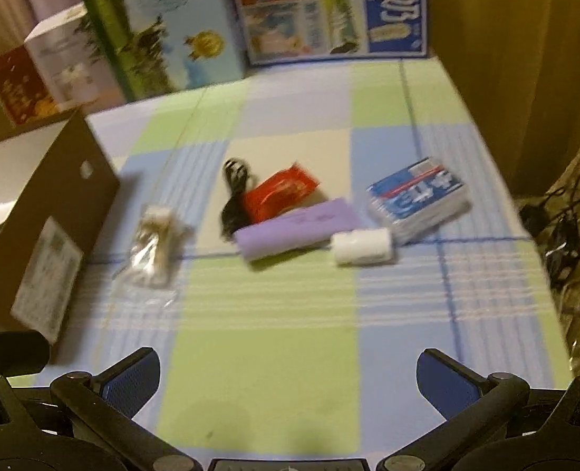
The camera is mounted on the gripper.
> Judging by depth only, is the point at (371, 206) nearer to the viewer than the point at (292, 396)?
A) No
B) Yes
A
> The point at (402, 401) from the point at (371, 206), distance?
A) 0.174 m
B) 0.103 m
A
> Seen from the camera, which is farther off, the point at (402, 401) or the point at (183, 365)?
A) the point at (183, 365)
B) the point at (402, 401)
A
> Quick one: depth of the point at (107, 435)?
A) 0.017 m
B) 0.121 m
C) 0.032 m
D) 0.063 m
D
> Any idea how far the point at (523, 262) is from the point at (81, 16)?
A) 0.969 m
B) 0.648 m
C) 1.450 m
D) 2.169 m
B
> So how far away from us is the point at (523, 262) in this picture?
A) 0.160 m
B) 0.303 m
B
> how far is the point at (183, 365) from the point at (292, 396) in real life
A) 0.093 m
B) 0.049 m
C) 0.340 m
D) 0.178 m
A
